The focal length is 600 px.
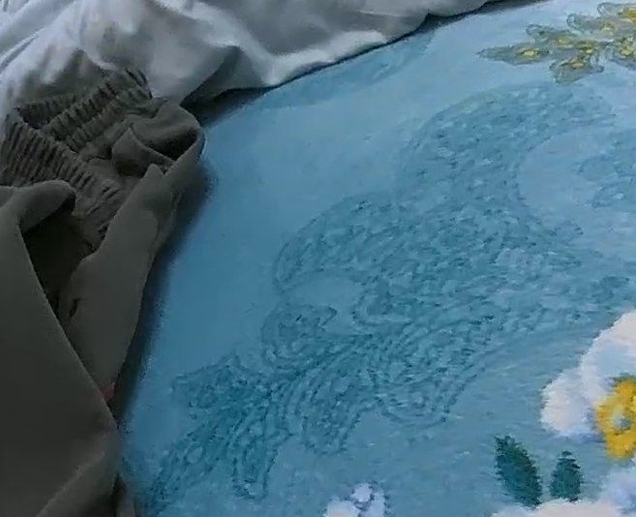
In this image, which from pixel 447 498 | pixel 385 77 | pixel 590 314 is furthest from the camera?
pixel 385 77

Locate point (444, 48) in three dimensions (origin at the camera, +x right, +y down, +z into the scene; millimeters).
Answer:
(79, -133, 350)

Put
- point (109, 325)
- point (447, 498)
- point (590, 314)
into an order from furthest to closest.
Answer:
point (109, 325), point (590, 314), point (447, 498)

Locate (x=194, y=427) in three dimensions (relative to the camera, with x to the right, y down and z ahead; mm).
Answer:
(-50, 68, 233)

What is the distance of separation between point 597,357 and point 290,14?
28.6cm

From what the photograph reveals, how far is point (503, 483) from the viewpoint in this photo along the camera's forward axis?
17.3 centimetres

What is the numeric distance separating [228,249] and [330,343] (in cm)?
8.7

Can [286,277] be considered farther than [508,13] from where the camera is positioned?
No

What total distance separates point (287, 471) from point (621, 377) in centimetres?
12.3

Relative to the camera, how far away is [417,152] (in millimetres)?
293

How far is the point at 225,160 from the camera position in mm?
355

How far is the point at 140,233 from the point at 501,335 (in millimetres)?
179

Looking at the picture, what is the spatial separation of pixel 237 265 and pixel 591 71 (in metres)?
0.22

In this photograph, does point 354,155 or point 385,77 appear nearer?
point 354,155

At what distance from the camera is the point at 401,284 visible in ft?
0.79

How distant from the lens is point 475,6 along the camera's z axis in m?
0.36

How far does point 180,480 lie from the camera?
0.715ft

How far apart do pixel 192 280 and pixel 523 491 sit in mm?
187

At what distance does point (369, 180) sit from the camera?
29.2cm

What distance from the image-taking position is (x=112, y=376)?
25.4 cm

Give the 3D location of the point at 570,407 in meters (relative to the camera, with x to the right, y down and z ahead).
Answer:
(0.084, 0.043, 0.182)

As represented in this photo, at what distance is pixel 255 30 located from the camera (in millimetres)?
375

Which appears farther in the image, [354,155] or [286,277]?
[354,155]
